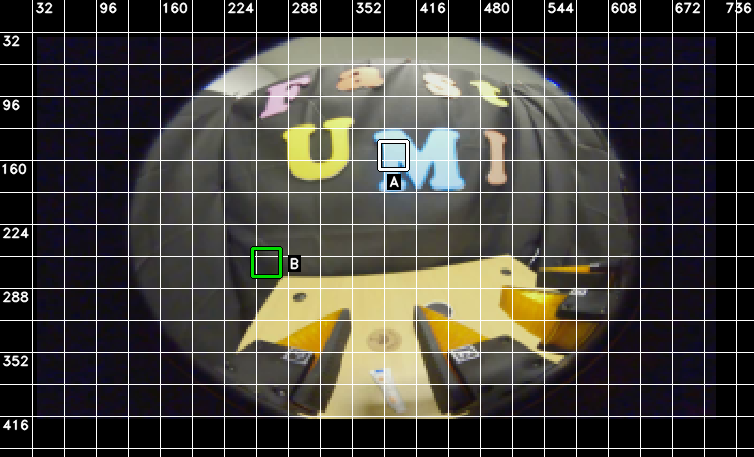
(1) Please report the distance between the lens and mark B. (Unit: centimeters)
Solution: 69.0
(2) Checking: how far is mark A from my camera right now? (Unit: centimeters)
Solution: 56.1
